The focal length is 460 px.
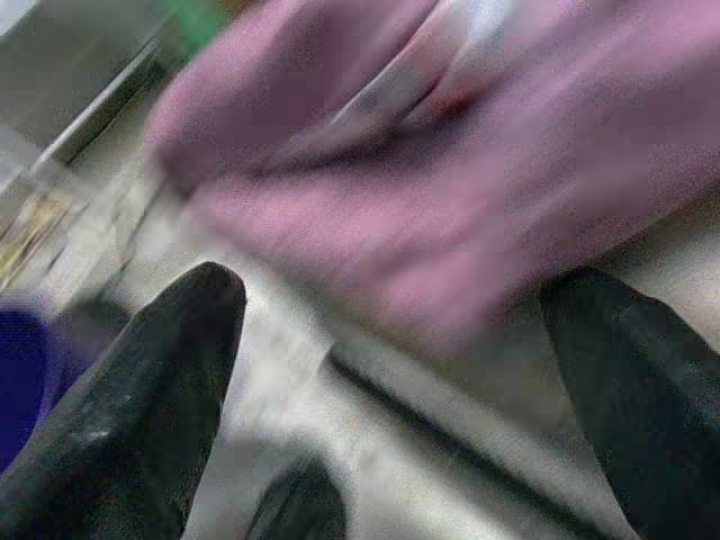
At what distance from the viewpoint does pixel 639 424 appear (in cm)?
6.7

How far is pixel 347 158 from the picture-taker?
0.128 m

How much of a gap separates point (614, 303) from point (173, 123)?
0.456 feet

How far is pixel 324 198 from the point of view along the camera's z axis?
4.99 inches

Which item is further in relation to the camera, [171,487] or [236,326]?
[236,326]

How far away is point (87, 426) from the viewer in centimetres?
5.4

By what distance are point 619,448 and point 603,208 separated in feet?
0.128

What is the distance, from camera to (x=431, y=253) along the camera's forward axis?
97 mm

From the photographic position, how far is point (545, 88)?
0.249 feet

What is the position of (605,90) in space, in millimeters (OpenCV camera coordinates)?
(37, -27, 68)

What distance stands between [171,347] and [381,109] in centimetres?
7.7

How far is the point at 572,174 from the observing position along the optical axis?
74mm

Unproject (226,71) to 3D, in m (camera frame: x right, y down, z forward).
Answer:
(-0.037, -0.054, 0.123)

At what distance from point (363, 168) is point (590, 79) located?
63mm

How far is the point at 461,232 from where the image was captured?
90 mm

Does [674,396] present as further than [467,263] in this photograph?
No

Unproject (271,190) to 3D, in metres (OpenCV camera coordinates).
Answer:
(-0.029, -0.025, 0.144)

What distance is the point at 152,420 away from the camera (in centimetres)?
6.0

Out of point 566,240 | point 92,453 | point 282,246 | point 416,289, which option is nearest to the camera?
point 92,453

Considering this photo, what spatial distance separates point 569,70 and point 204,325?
73 mm

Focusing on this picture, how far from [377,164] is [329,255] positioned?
0.089 feet

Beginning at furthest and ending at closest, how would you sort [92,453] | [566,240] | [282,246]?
[282,246]
[566,240]
[92,453]

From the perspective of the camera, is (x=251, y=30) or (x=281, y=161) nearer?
(x=251, y=30)
